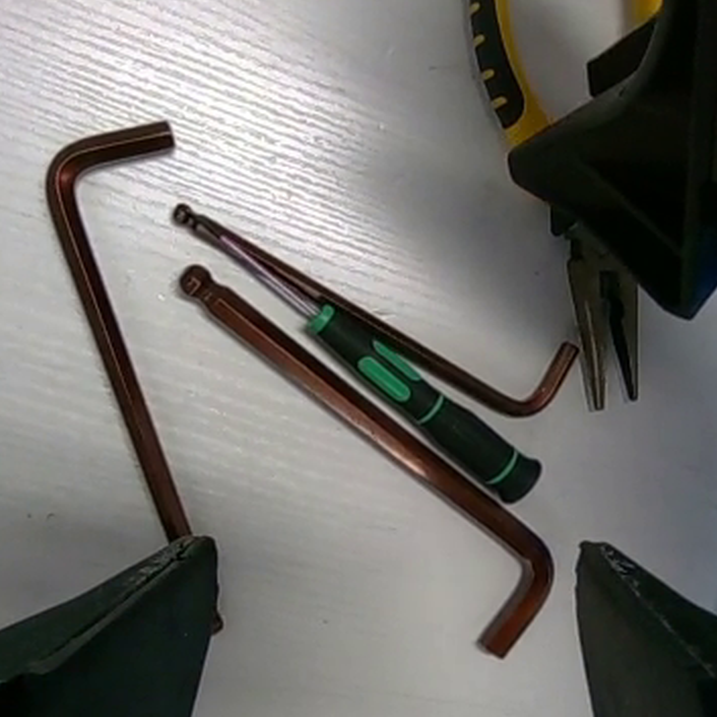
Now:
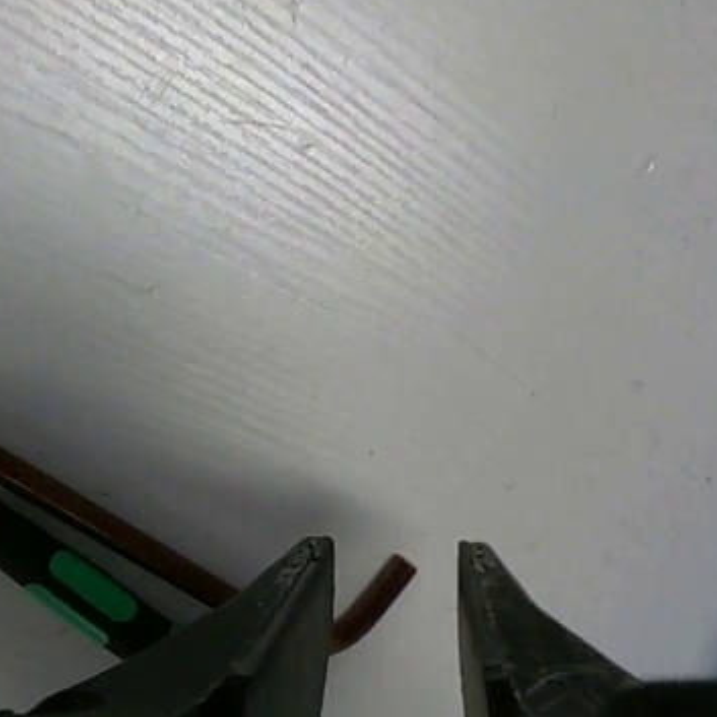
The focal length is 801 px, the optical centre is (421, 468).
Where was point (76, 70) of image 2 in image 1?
[350, 49]
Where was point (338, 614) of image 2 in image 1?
[533, 388]
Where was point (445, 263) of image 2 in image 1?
hidden
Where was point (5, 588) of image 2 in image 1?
[334, 378]
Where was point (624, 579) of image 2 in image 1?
out of view
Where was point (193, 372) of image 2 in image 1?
[430, 226]
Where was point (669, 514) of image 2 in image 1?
out of view
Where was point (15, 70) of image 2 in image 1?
[319, 54]
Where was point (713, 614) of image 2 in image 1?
out of view
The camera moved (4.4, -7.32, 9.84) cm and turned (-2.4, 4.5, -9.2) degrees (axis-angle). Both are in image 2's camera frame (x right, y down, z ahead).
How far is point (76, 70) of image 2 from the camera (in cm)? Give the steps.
Match in image 1: (350, 49)
Lens distortion: small
Without the rotation = (350, 49) rotated by (2.4, -4.5, 9.2) degrees = (357, -9)
Parallax in x = 357 − 76 = 281 px
Pixels from centre = 357 − 421 = -64 px
Depth = (focal length × move right − pixels from centre × move ahead) ÷ parallax = (801 × 4.4 − (-64) × 9.84) ÷ 281 = (3524.4 − (-629.76)) ÷ 281 = 4154.16 ÷ 281 = 14.8 cm
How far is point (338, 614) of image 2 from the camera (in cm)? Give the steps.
Match in image 1: (533, 388)
Lens distortion: small
Without the rotation = (533, 388) rotated by (2.4, -4.5, 9.2) degrees = (484, 369)
Parallax in y = 369 − 614 = -245 px
Pixels from centre = 369 − 468 = -99 px
Depth = (focal length × move down − pixels from centre × move ahead) ÷ parallax = (801 × (-7.32) − (-99) × 9.84) ÷ (-245) = (-5863.32 − (-974.16)) ÷ (-245) = -4889.16 ÷ (-245) = 20.0 cm
